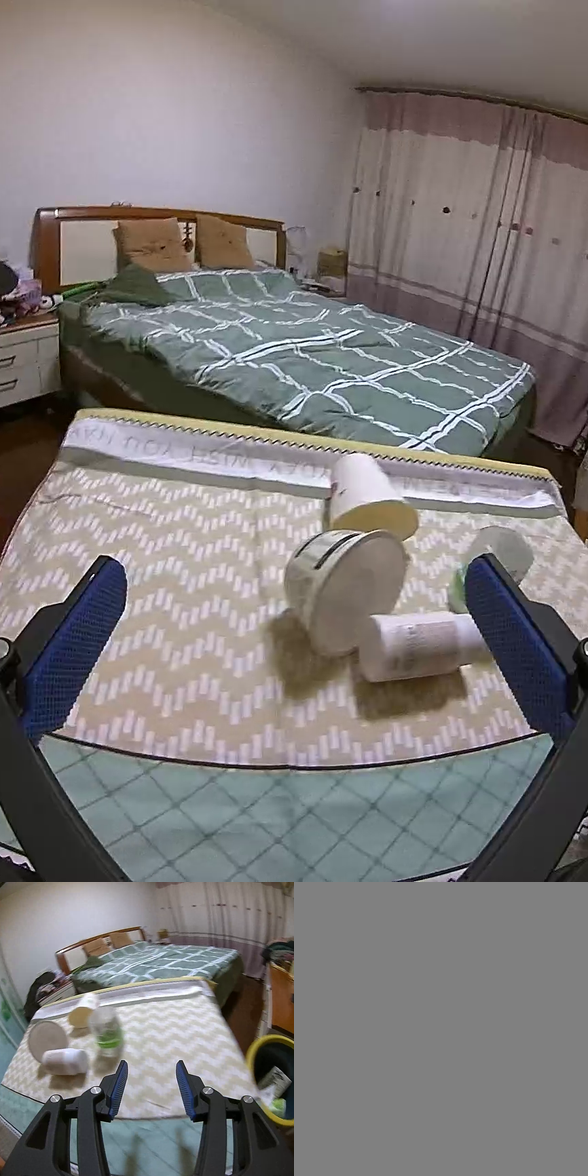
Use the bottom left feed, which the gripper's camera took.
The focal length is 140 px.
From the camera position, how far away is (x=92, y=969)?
1572mm

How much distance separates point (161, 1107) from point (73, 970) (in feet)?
7.990

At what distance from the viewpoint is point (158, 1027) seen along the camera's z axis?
0.276m

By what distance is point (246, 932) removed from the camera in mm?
1603

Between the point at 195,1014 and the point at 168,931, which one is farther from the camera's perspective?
the point at 168,931

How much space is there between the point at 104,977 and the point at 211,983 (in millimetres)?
1068

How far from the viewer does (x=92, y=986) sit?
1.352m

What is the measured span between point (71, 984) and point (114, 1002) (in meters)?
1.802

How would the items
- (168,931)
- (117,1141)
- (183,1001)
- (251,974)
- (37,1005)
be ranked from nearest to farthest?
1. (117,1141)
2. (183,1001)
3. (37,1005)
4. (251,974)
5. (168,931)

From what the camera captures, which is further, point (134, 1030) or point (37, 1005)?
point (37, 1005)

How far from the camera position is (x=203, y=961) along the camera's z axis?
1.086m

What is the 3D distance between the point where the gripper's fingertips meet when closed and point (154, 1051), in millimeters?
103

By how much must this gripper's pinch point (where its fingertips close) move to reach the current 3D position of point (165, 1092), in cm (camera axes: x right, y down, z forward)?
(2.0, 4.9, 4.4)

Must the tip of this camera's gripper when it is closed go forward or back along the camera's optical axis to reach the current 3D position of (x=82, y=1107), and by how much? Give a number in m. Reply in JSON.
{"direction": "back", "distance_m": 0.070}

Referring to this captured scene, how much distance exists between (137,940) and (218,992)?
237.1 cm

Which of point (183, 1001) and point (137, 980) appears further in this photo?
point (137, 980)

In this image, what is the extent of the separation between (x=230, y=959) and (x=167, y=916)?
7.733ft

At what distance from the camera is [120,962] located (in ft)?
5.079

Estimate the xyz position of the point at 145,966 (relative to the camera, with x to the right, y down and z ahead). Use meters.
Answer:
(-0.014, -0.570, 1.190)

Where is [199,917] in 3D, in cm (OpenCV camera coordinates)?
(107.0, -234.5, 205.9)

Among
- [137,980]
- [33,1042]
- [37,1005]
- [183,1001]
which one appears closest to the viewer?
[33,1042]

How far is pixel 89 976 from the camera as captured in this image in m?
1.395

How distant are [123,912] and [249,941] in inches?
101.24

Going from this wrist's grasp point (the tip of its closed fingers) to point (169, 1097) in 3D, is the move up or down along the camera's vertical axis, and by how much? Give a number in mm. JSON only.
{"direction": "down", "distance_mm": 53}

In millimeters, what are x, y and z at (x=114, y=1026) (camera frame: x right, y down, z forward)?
(-51, -4, 216)

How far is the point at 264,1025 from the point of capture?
1.943 ft

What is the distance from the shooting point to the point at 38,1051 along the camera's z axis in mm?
216
